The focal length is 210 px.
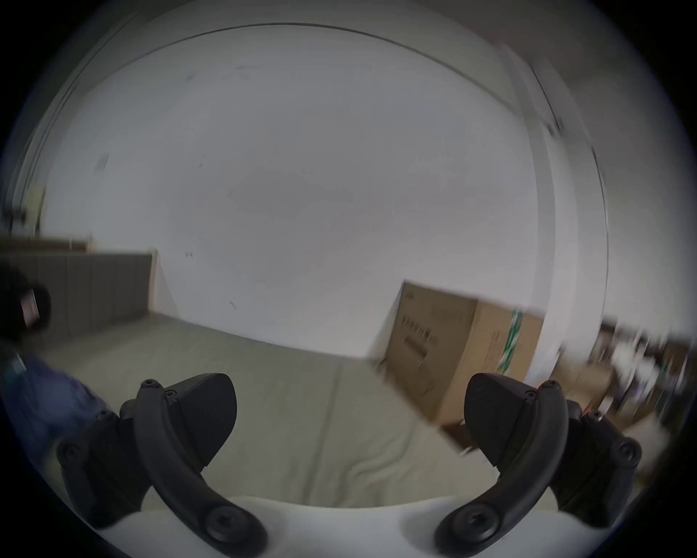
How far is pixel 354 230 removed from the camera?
3.590 ft

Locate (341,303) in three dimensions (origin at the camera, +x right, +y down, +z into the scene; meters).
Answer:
(-0.040, 0.129, 1.115)

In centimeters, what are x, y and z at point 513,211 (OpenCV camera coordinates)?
(132.3, -54.5, 124.5)

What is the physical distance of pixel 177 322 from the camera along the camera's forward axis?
87.2 centimetres

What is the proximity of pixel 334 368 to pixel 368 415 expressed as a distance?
36.0cm

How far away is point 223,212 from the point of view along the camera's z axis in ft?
3.157

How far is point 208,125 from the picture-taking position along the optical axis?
2.862 ft

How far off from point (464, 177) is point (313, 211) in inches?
41.15

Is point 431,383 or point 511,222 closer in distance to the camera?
point 431,383

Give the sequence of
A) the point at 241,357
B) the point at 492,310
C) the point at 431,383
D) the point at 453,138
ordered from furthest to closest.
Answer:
1. the point at 453,138
2. the point at 241,357
3. the point at 431,383
4. the point at 492,310

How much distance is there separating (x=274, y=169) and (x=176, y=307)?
98.0cm

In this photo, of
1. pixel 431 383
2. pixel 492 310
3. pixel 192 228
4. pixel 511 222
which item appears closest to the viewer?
pixel 492 310

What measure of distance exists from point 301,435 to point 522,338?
2.919 feet

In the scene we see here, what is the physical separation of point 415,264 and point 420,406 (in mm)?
768

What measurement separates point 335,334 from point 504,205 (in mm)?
1541

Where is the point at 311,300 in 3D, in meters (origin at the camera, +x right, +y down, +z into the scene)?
(-0.196, 0.111, 1.084)

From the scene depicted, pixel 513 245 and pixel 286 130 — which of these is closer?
pixel 286 130

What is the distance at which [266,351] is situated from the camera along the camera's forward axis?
0.940 meters

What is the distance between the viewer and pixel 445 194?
3.781ft

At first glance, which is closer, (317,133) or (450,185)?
(317,133)

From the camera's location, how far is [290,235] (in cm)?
104.0

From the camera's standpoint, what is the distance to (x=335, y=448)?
44.1 cm

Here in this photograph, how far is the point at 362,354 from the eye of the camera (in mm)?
1159
